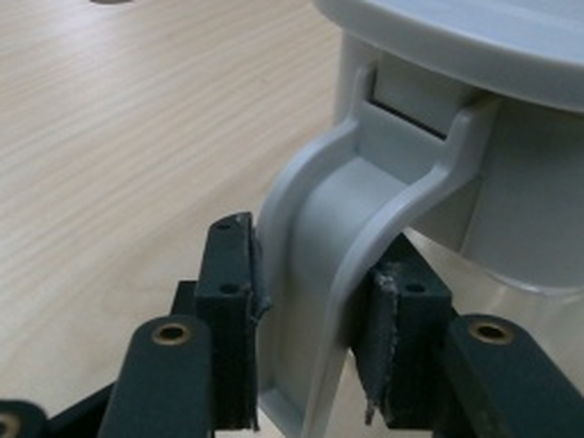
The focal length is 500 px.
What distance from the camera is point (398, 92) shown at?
0.289 feet

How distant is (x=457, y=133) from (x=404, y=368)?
0.038 metres

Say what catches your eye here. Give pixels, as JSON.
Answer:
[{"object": "grey lid", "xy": [553, 14]}]

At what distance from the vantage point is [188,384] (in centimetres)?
6.0

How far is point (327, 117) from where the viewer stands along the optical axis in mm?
264

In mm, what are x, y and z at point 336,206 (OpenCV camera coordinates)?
(8, -2, 91)

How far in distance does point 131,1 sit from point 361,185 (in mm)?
367

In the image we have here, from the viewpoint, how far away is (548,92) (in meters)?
0.067

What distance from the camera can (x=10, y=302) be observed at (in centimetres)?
17.4

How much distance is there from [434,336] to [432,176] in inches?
1.02

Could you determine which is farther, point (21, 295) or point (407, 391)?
point (21, 295)

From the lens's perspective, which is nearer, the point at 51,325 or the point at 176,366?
the point at 176,366

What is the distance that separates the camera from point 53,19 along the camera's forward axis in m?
0.358

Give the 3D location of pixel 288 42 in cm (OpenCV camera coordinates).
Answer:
(-0.3, -11.8, 33.2)

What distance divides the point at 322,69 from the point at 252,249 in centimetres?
23.2

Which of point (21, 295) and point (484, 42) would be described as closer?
point (484, 42)

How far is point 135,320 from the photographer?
170 mm

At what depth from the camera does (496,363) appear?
0.066 meters
